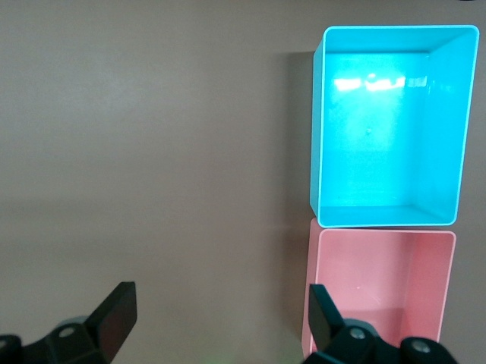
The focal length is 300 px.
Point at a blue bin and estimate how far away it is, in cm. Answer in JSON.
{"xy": [393, 85], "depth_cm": 55.0}
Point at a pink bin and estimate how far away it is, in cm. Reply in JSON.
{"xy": [385, 277], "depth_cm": 61.8}
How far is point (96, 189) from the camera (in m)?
0.58
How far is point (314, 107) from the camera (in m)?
0.54
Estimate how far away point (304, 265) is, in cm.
61.4
